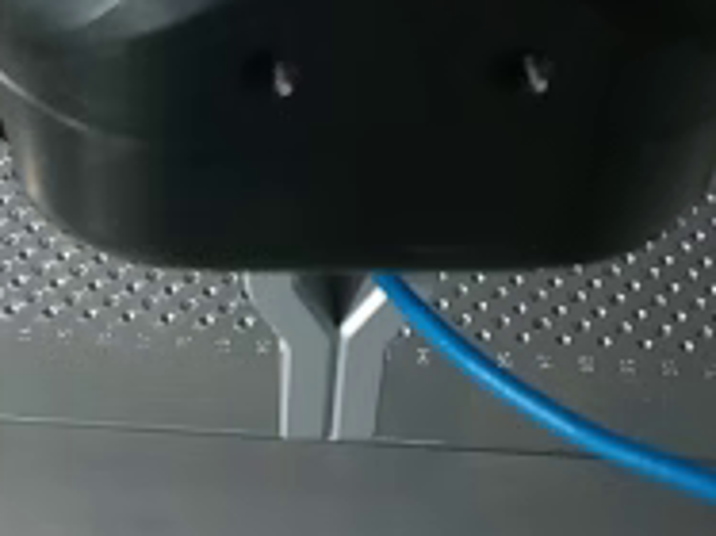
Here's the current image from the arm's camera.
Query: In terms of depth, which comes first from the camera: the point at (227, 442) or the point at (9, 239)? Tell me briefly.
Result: That would be the point at (227, 442).
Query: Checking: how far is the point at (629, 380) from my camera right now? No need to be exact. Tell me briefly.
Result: Around 58 cm.
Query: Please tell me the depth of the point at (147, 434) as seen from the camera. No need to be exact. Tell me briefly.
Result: It's 53 cm away.
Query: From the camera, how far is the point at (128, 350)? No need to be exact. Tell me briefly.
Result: Somewhere near 56 cm.
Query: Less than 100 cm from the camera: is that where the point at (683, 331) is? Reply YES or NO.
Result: YES
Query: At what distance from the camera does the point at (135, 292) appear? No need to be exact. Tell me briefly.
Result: 59 cm.
